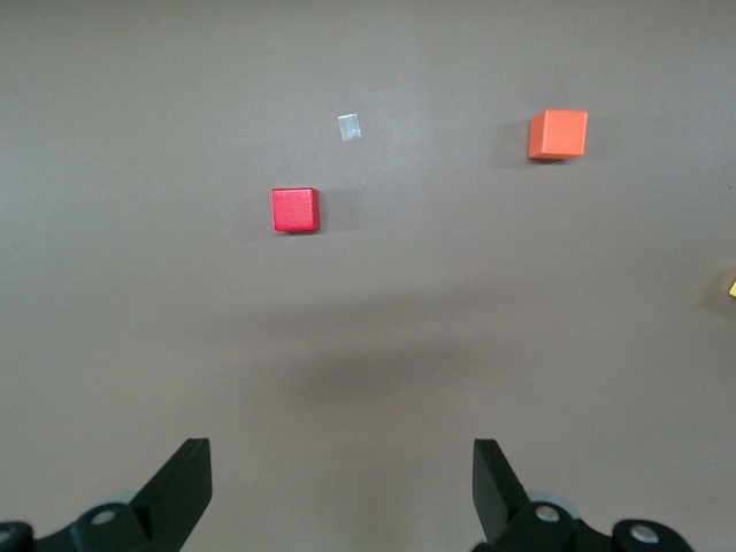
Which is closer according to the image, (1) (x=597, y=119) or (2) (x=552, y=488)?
(1) (x=597, y=119)

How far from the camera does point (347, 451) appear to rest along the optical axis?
24.60 inches

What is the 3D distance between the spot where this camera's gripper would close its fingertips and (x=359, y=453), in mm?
495

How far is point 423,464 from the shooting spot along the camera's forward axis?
62.9 cm

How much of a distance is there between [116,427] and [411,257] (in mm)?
471

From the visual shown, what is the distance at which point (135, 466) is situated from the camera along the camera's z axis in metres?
0.63

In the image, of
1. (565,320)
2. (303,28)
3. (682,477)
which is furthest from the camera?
(682,477)

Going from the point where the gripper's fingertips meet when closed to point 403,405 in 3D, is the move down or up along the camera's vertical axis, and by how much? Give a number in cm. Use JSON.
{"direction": "down", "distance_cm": 10.9}

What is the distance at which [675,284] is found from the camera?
0.59 metres

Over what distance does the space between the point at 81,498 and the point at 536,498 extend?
656 millimetres

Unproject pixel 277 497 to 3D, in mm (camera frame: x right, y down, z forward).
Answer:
(-135, 310, 635)

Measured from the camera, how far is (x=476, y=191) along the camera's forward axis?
1.864 feet

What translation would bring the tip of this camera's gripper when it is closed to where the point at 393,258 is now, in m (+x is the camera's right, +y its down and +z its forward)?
(0.039, -0.092, 0.417)

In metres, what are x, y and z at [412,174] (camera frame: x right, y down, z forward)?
(0.051, -0.135, 0.564)

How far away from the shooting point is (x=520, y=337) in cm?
60.0

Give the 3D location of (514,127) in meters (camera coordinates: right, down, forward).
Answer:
(0.179, -0.193, 0.555)

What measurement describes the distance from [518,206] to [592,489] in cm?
42.4

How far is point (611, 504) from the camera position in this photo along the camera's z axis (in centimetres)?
64.3

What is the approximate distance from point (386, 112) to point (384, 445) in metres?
0.45

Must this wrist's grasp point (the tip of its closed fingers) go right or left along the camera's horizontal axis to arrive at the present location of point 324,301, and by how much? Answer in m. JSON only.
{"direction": "left", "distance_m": 0.051}

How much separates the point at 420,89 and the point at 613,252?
328 millimetres

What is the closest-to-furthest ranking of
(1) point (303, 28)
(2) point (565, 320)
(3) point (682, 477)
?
1. (1) point (303, 28)
2. (2) point (565, 320)
3. (3) point (682, 477)

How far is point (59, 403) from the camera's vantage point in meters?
0.61

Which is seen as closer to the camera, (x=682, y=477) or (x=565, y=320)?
(x=565, y=320)

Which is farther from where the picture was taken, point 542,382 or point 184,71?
point 542,382

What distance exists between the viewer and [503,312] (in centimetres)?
59.4

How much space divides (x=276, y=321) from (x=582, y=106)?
47.7 centimetres
